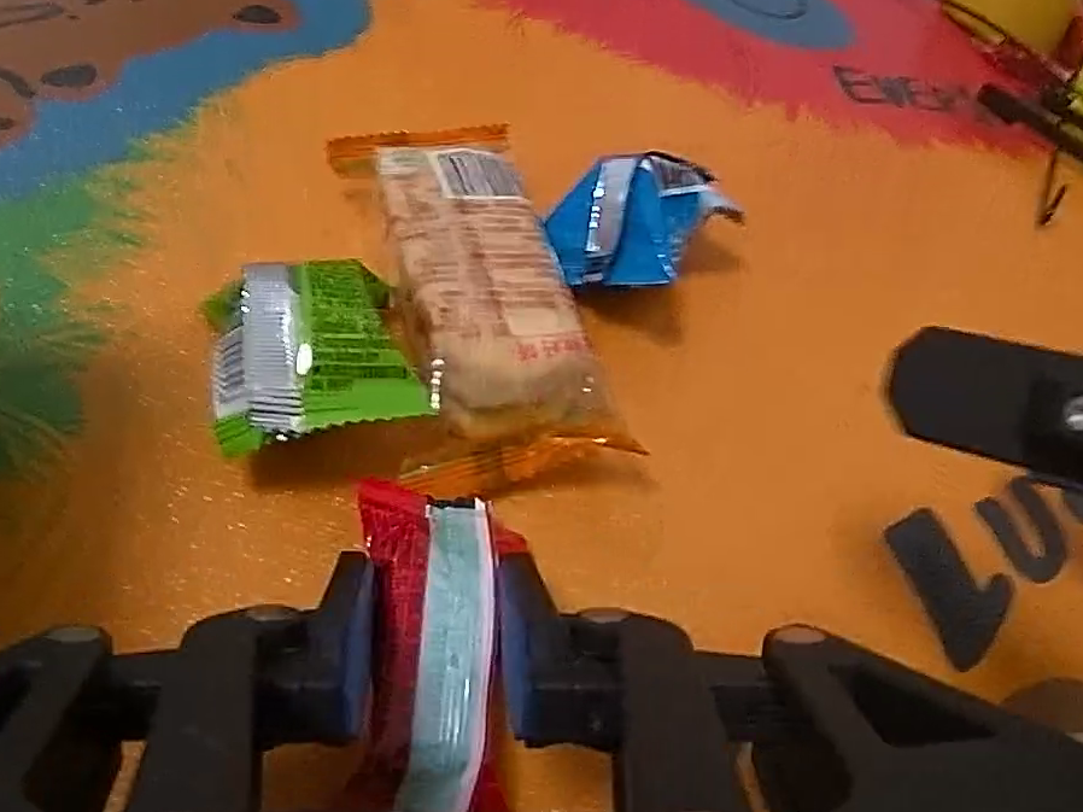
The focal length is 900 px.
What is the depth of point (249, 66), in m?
0.287
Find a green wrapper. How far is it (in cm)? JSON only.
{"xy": [303, 352], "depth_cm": 17.4}
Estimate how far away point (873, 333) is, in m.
0.244
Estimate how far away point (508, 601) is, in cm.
12.4
